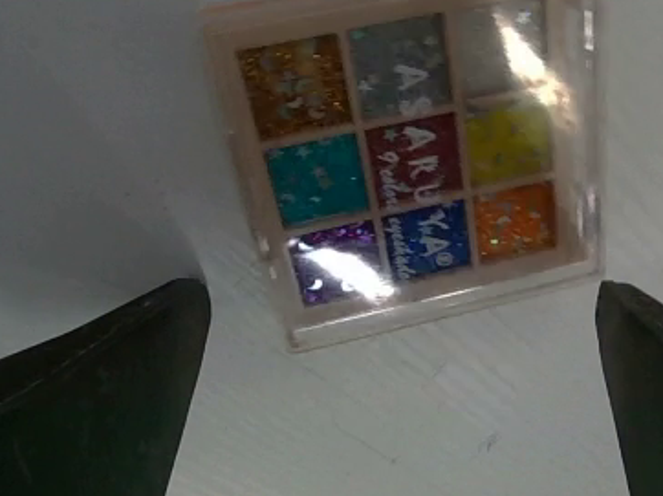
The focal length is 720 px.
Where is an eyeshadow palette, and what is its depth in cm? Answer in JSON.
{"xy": [411, 114], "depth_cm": 13.8}
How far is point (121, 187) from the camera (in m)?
0.14
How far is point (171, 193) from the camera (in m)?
0.14
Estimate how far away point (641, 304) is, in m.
0.12
